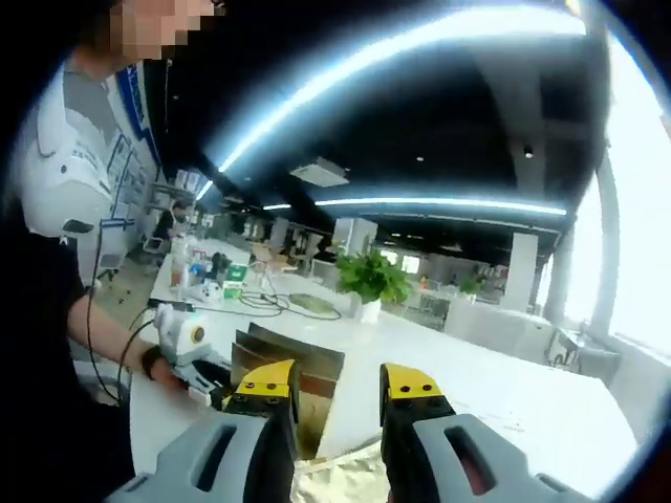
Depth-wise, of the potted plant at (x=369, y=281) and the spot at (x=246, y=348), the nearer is the spot at (x=246, y=348).
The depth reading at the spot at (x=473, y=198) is 372.2 centimetres.
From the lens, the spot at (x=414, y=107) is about 209.3 centimetres away.
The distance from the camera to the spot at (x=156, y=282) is 65.6 centimetres.
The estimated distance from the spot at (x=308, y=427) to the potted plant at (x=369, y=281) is 73.2 centimetres.
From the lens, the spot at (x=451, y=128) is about 224.1 centimetres away.
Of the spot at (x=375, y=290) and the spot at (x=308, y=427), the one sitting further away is the spot at (x=375, y=290).
